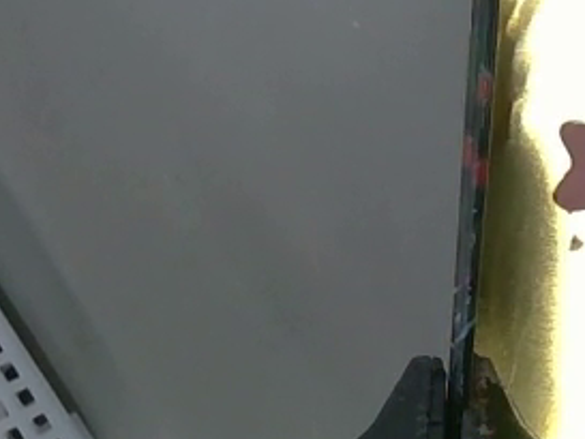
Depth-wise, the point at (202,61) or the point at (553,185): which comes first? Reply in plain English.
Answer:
the point at (553,185)
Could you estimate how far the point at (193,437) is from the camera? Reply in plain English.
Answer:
Around 298 mm.
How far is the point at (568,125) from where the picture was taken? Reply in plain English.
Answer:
148 mm or so.
